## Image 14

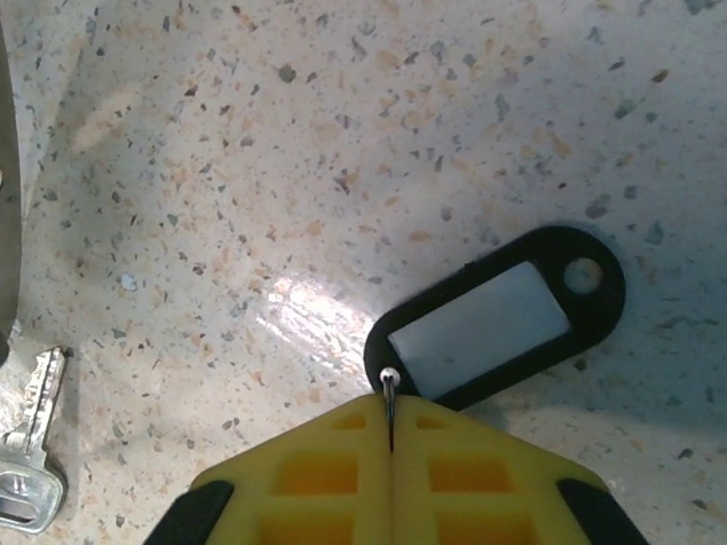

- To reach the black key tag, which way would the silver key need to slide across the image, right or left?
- Right.
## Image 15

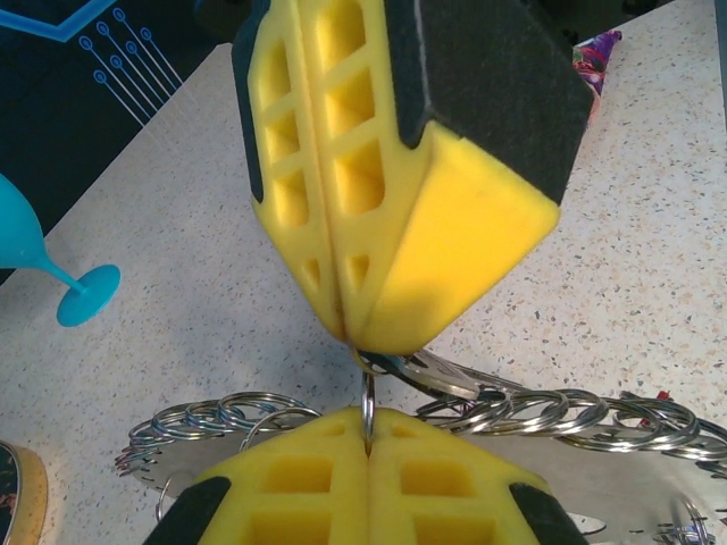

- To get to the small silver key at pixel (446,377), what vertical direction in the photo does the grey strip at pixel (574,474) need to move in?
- Up.
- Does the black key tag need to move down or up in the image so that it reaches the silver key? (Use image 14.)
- Down.
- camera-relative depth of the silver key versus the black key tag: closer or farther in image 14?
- Farther.
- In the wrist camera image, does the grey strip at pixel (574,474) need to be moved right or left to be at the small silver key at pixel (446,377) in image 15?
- Left.
